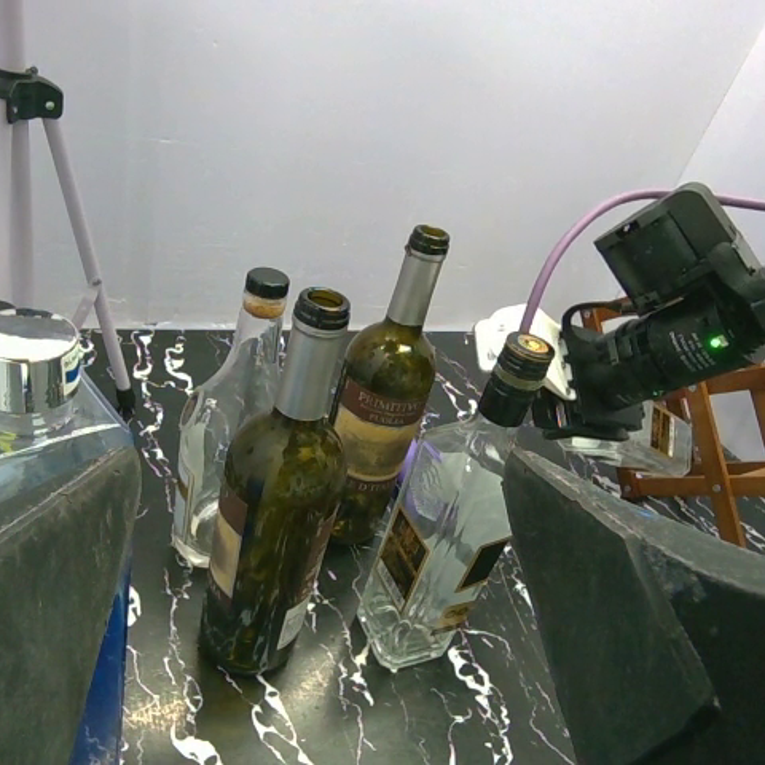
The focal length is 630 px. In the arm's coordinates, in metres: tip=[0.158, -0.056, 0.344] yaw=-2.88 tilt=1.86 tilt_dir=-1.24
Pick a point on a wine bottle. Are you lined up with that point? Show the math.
Wine bottle: pixel (282, 482)
Spot straight below the gripper: below the image
Gap right in the image ≈ 0.007 m
Gap up in the image ≈ 0.151 m
Image right, in the arm's axes = (cos(yaw), sin(yaw)) = (cos(-2.88), sin(-2.88)) = (-0.966, -0.259)
Image up, in the arm's axes = (-sin(yaw), cos(yaw)) = (0.259, -0.966)
Move = gap right · image right + gap up · image up = 0.007 · (-0.966, -0.259) + 0.151 · (0.259, -0.966) = (0.032, -0.148) m
New position = tip + move = (0.158, -0.056) + (0.032, -0.148) = (0.190, -0.204) m
Length of the move = √(0.032² + (-0.148)²) = 0.151 m
Lined up (within 0.02 m)? 0.151 ≥ 0.02, so no
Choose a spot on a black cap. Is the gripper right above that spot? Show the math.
Black cap: pixel (265, 282)
Spot straight below the gripper: below the image
Gap right in the image ≈ -0.025 m
Gap up in the image ≈ 0.260 m
Image right, in the arm's axes = (cos(yaw), sin(yaw)) = (cos(-2.88), sin(-2.88)) = (-0.966, -0.259)
Image up, in the arm's axes = (-sin(yaw), cos(yaw)) = (0.259, -0.966)
Move = gap right · image right + gap up · image up = -0.025 · (-0.966, -0.259) + 0.260 · (0.259, -0.966) = (0.091, -0.245) m
New position = tip + move = (0.158, -0.056) + (0.091, -0.245) = (0.249, -0.301) m
Length of the move = √(0.091² + (-0.245)²) = 0.261 m
Lined up (within 0.02 m)? 0.261 ≥ 0.02, so no
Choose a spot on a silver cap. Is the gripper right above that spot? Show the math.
Silver cap: pixel (24, 349)
Spot straight below the gripper: below the image
Gap right in the image ≈ -0.095 m
Gap up in the image ≈ 0.061 m
Image right, in the arm's axes = (cos(yaw), sin(yaw)) = (cos(-2.88), sin(-2.88)) = (-0.966, -0.259)
Image up, in the arm's axes = (-sin(yaw), cos(yaw)) = (0.259, -0.966)
Move = gap right · image right + gap up · image up = -0.095 · (-0.966, -0.259) + 0.061 · (0.259, -0.966) = (0.108, -0.034) m
New position = tip + move = (0.158, -0.056) + (0.108, -0.034) = (0.266, -0.090) m
Length of the move = √(0.108² + (-0.034)²) = 0.113 m
Lined up (within 0.02 m)? 0.113 ≥ 0.02, so no
